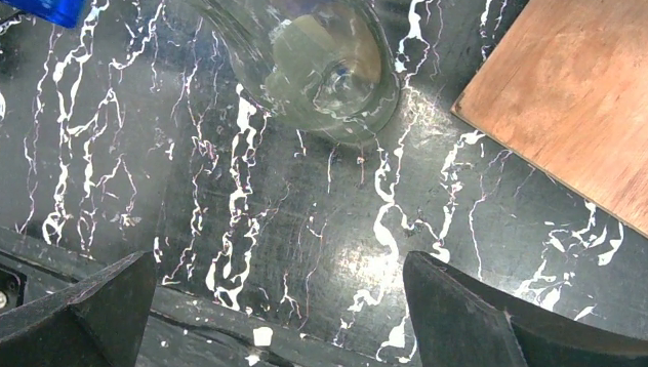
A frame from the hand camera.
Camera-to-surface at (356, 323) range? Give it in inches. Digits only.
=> 15
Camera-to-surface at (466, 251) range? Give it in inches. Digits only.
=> 14
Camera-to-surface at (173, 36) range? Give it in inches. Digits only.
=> 16
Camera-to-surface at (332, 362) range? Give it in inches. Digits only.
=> 15
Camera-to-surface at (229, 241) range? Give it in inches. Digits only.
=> 16
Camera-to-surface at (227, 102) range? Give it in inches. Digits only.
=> 16
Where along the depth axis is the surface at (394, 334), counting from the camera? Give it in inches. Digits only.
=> 15
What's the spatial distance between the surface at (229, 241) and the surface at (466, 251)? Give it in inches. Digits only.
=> 8
